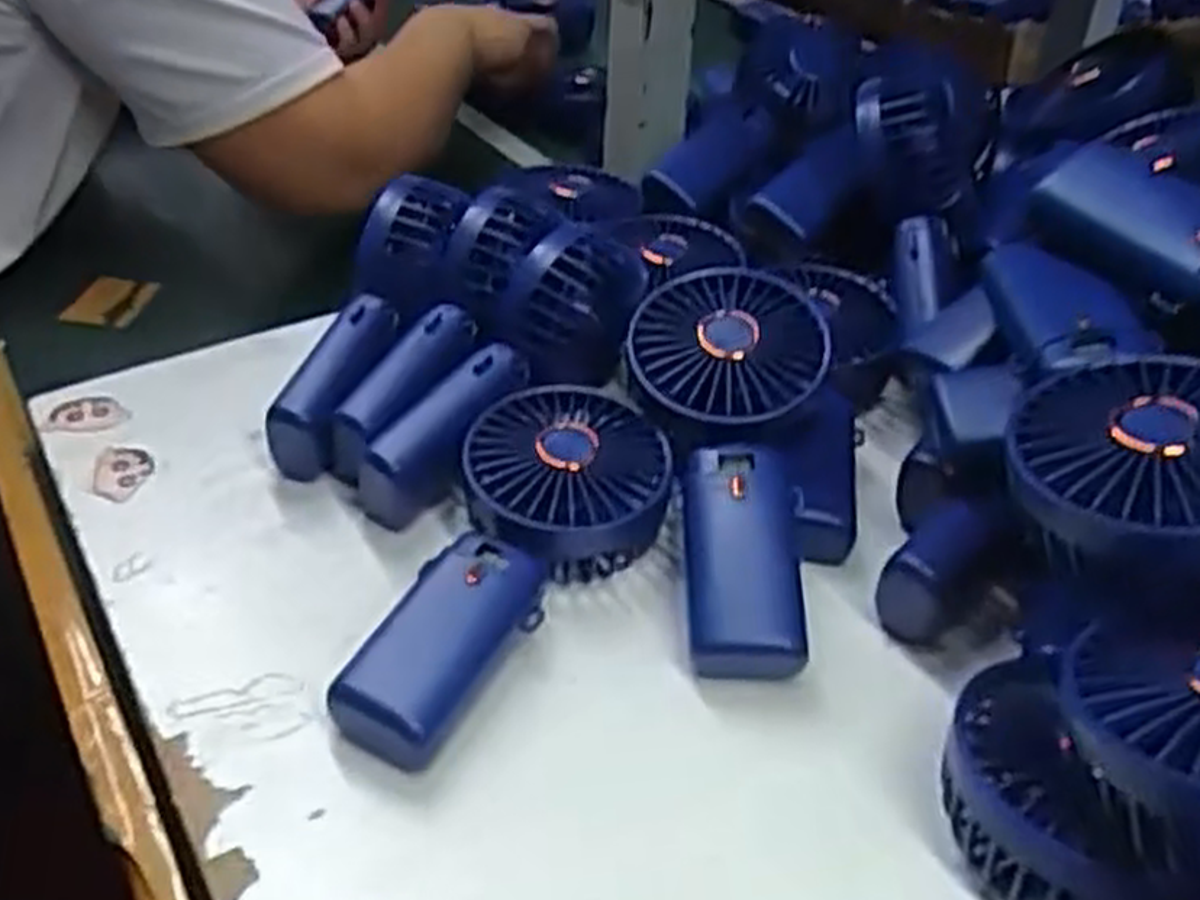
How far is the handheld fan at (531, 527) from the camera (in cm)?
45.7
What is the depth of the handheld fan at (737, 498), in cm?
47.9
